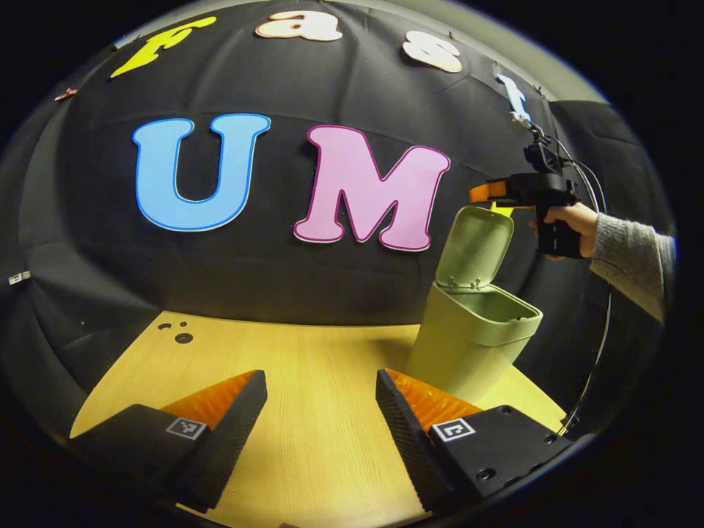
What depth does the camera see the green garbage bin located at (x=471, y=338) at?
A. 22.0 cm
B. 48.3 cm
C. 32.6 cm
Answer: C
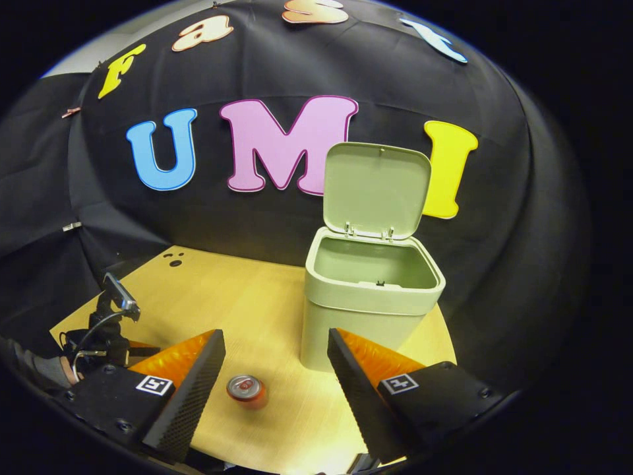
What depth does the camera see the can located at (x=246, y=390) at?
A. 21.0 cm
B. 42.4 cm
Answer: A
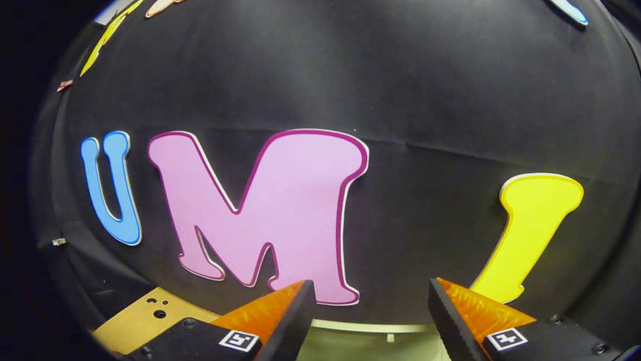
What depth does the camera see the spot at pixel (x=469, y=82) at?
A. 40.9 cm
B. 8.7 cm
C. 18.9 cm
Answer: C
